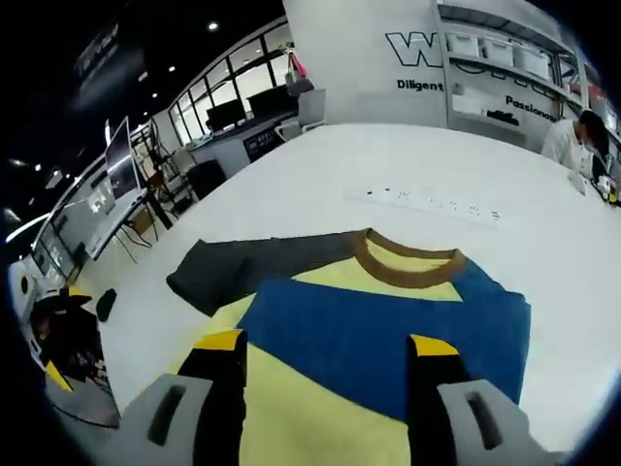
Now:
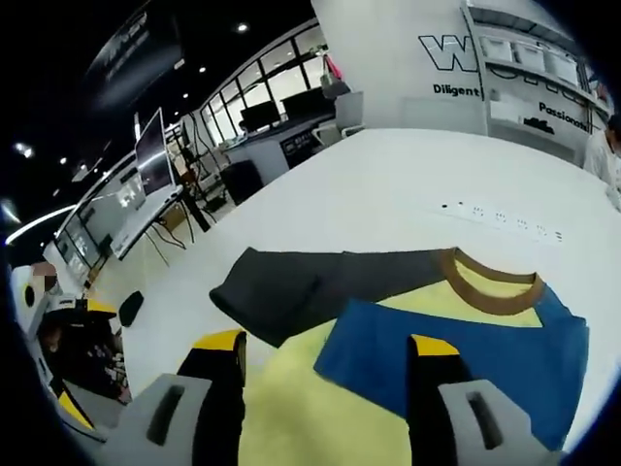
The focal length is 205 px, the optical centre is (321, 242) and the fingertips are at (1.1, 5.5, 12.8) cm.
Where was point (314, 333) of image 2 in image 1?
[238, 304]
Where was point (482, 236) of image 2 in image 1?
[409, 219]
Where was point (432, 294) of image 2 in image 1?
[341, 270]
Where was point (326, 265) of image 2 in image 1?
[254, 250]
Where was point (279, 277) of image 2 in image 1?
[220, 262]
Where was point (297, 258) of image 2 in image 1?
[233, 246]
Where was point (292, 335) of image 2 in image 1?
[221, 306]
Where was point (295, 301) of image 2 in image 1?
[228, 280]
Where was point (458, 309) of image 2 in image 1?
[365, 282]
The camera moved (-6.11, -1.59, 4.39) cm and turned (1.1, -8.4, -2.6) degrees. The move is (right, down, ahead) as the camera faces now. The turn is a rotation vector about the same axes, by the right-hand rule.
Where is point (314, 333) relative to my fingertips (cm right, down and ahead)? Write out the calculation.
Same point in image 1: (238, 304)
Lens distortion: too large to triangulate
Depth by eye ≈ 19.4 cm
Right of the camera ≈ -0.7 cm
Down from the camera ≈ 9.2 cm
From the fingertips = (right, down, depth) − fingertips = (-0.7, 9.2, 19.4) − (1.1, 5.5, 12.8) = (-1.8, 3.7, 6.6) cm
Between the fingers? no
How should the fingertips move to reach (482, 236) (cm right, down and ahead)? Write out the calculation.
Same point in image 1: (409, 219)
Lens distortion: too large to triangulate
Depth by eye ≈ 21.9 cm
Right of the camera ≈ 22.2 cm
Down from the camera ≈ -0.9 cm
From the fingertips = (right, down, depth) − fingertips = (22.2, -0.9, 21.9) − (1.1, 5.5, 12.8) = (21.1, -6.4, 9.1) cm
Between the fingers? no
